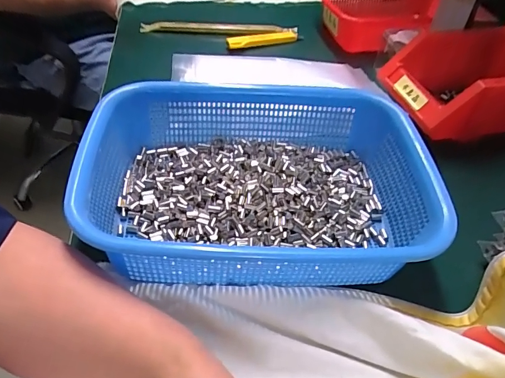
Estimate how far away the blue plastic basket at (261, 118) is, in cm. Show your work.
Edges: (64, 193), (453, 205)
Actual size ≈ 34.2 cm
Size in pixels = √((453 - 64)² + (205 - 193)²) = 389 px
Focal length ≈ 400 px
Depth = focal length · actual size / size in pixels = 400 · 34.2 / 389 = 35.2 cm
